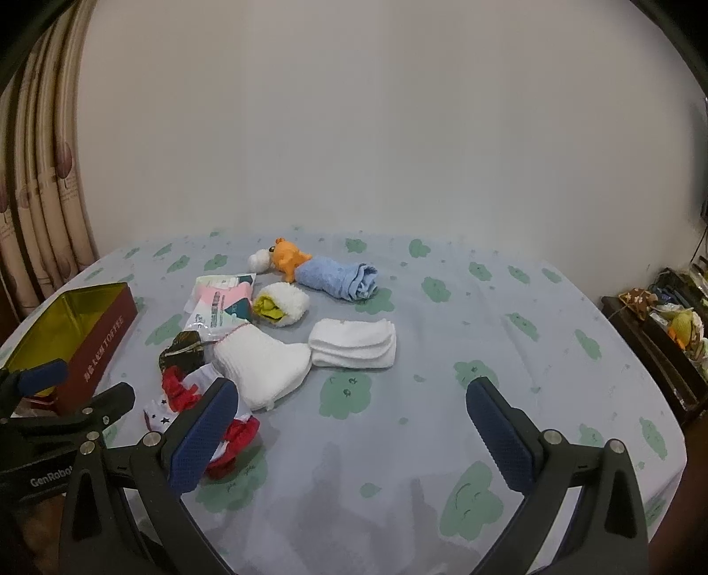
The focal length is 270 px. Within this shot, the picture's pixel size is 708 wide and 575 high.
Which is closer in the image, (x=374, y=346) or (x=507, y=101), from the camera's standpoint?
(x=374, y=346)

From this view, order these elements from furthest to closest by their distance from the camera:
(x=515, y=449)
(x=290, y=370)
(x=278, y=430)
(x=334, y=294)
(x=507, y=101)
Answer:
(x=507, y=101) → (x=334, y=294) → (x=290, y=370) → (x=278, y=430) → (x=515, y=449)

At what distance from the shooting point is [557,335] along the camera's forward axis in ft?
0.99

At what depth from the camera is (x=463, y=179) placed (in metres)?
0.51

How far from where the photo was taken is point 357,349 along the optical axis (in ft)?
0.82

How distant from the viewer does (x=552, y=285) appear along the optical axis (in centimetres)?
43.0

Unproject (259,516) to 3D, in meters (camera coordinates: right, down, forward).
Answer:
(-0.062, 0.144, 0.132)

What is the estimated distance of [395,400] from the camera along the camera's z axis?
0.23 metres

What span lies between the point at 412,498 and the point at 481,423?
0.359ft

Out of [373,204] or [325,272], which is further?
[373,204]

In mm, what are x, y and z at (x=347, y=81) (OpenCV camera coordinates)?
(-11, -438, 417)

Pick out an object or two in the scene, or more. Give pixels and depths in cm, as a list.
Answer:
- white sock [261,367]: 22.2 cm
- white-and-red starred cloth [186,398]: 18.4 cm
- rolled blue towel [339,277]: 36.1 cm

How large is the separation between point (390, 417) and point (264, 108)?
59.7cm

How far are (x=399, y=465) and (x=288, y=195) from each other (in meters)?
0.55

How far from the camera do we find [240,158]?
513 mm

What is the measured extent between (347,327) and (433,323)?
11.9 cm

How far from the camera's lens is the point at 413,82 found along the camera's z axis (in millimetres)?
409

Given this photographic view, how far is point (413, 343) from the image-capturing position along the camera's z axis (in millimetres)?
294
